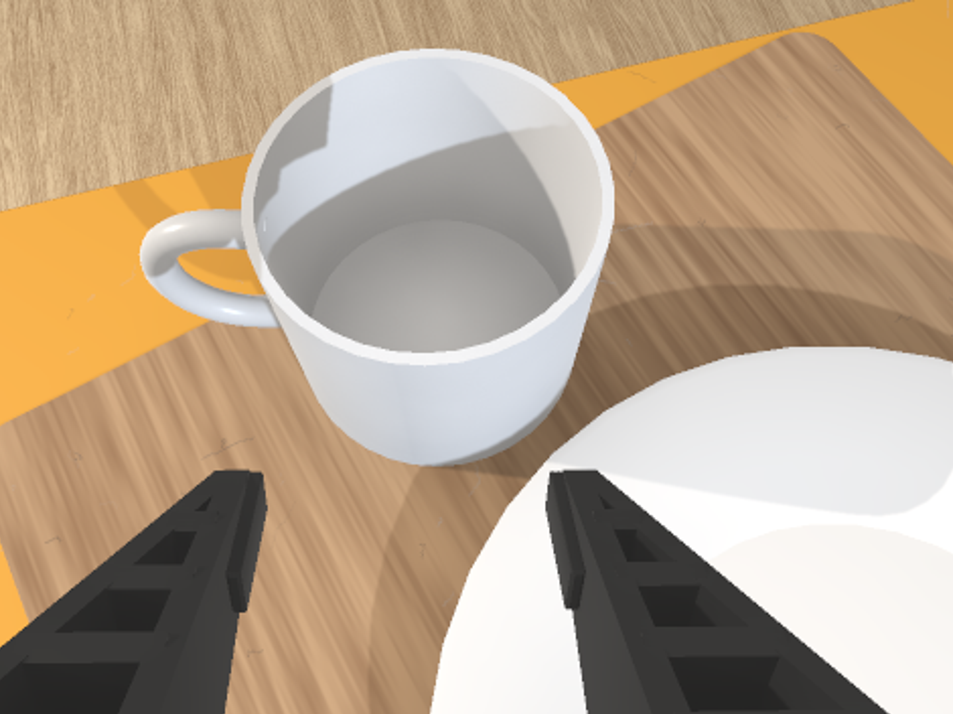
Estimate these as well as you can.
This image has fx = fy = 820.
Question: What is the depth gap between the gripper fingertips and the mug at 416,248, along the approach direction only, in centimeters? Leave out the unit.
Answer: 17.7

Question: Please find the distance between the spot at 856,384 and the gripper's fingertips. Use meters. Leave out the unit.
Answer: 0.187

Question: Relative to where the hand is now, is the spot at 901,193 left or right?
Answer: right

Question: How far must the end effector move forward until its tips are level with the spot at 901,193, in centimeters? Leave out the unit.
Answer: 18.9

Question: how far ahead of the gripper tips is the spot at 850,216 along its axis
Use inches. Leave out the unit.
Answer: 7.2

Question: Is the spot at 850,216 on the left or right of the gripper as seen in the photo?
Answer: right

